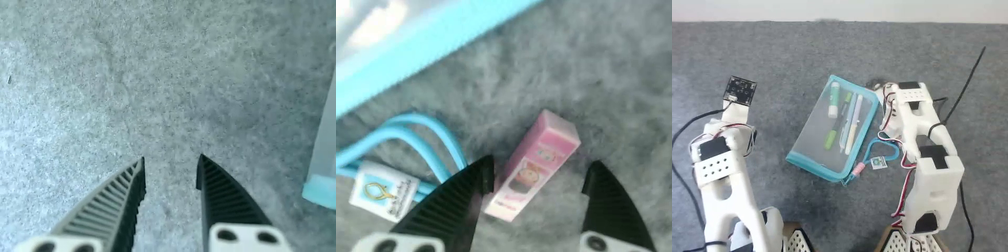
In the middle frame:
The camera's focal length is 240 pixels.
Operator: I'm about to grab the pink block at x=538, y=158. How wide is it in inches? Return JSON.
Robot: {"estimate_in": 0.8}
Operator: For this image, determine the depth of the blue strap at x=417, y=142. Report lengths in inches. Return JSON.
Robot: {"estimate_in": 4.4}
